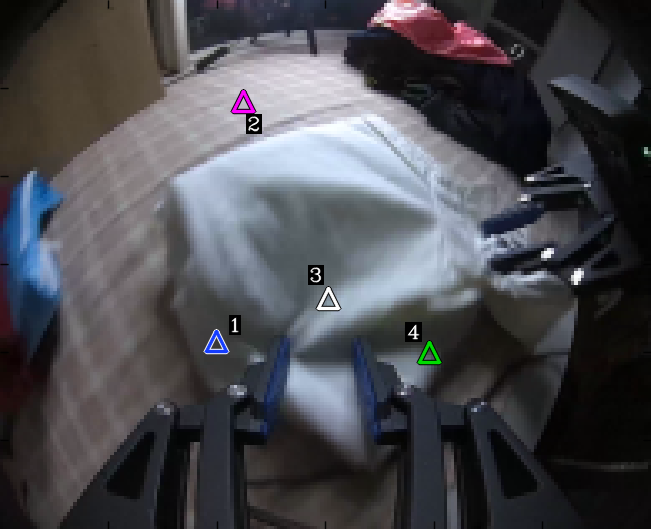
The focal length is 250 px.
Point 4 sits 0.129 m from the camera.
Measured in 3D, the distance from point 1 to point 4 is 0.116 m.
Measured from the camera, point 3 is 0.126 m away.
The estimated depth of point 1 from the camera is 0.115 m.
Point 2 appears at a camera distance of 0.252 m.
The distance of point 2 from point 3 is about 0.282 m.
